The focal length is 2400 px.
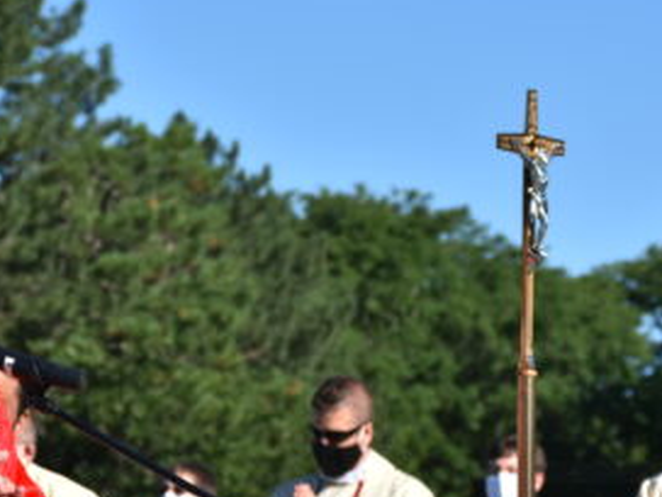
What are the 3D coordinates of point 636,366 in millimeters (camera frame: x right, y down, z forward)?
(7954, 3076, 62719)

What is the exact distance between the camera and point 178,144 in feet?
158

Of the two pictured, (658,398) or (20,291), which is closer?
(20,291)

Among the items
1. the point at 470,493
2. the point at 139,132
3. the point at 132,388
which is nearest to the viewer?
the point at 132,388

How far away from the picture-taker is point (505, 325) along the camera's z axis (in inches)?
2391

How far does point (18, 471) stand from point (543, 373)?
182ft

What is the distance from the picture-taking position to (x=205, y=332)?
123 ft

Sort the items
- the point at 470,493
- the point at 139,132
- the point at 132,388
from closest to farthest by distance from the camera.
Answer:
the point at 132,388 < the point at 139,132 < the point at 470,493

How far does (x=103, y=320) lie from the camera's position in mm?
35864

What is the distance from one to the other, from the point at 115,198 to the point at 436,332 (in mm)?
21819

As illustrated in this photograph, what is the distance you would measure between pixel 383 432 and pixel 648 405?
8716mm

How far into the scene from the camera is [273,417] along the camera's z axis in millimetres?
40287

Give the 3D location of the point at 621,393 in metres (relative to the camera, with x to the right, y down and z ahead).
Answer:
(7.18, 3.58, 59.43)

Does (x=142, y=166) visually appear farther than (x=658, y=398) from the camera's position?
No

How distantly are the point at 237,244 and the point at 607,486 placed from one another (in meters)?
13.9

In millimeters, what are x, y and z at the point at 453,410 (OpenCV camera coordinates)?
(2941, 3871, 57495)

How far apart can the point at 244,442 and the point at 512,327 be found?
77.9ft

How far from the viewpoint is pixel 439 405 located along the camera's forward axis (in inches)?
2216

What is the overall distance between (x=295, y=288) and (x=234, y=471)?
519 inches

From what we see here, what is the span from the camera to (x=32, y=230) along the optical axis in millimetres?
37079

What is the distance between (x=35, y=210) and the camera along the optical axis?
122ft

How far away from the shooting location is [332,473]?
1102 cm

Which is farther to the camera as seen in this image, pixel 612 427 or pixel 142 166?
pixel 612 427
